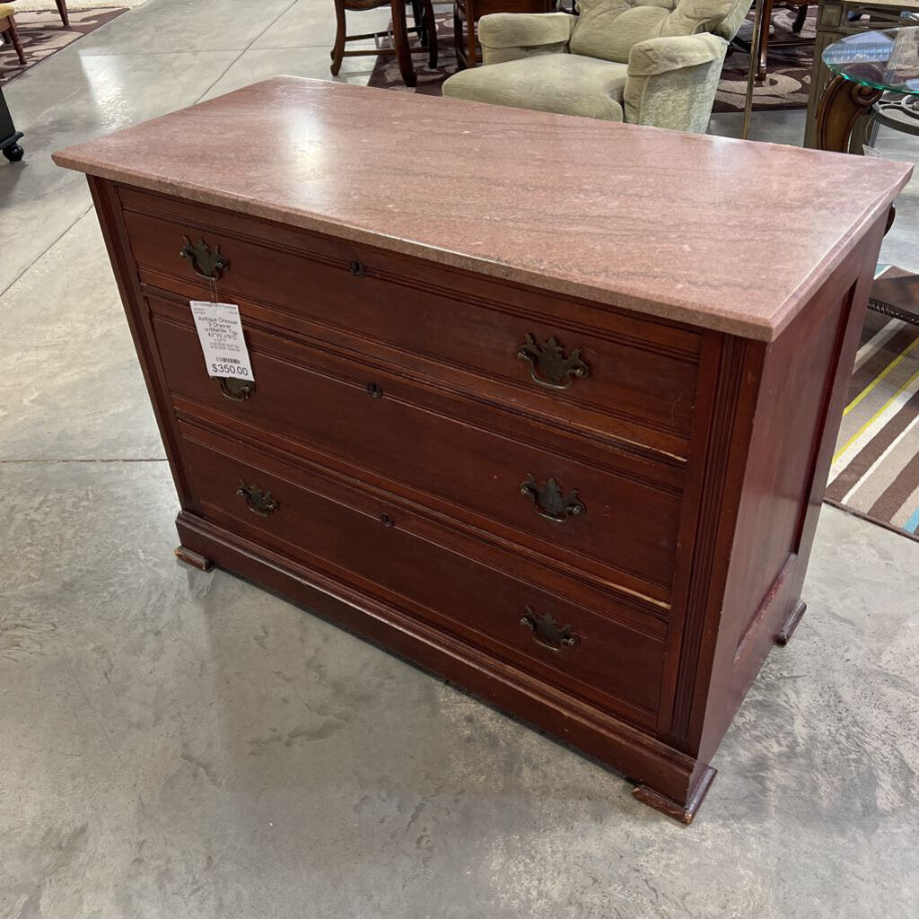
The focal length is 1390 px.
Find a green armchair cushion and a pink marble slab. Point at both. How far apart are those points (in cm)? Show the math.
Green armchair cushion: pixel (546, 84), depth ≈ 352.4 cm
Pink marble slab: pixel (524, 193), depth ≈ 181.2 cm
Offset across the image ≈ 61.7 cm
Depth offset = 352.4 - 181.2 = 171.2 cm
Straight-line distance = √(offset across the image² + depth offset²) = √(61.7² + 171.2²) = 182.0 cm
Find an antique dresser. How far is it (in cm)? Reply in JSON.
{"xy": [505, 386], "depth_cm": 175.8}
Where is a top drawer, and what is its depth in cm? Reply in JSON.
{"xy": [435, 320], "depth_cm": 177.5}
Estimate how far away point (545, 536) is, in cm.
185.1
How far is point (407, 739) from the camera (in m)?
2.07
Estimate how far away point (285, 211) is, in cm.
178.7
